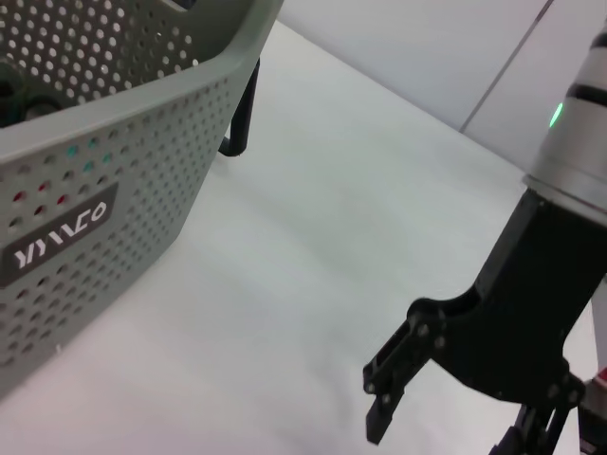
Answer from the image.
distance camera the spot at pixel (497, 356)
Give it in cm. About 25.8cm
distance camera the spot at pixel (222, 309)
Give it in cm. About 36.0cm
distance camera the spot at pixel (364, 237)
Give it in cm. About 49.7cm
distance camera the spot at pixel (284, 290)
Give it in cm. About 39.8cm
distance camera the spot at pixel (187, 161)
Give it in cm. About 29.5cm
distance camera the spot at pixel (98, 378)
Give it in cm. About 28.8cm
